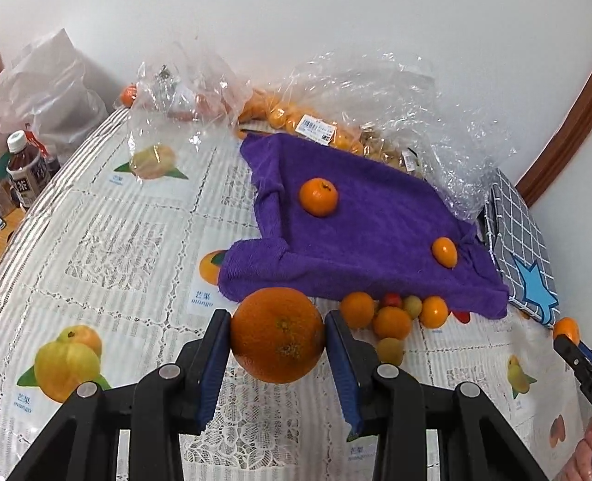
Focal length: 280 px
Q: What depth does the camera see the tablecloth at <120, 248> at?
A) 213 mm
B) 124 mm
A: A) 213 mm
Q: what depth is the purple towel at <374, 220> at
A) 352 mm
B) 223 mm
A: A) 352 mm
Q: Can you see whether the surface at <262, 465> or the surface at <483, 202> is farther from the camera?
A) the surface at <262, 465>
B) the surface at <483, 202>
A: B) the surface at <483, 202>
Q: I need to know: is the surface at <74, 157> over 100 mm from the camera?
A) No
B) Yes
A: B) Yes
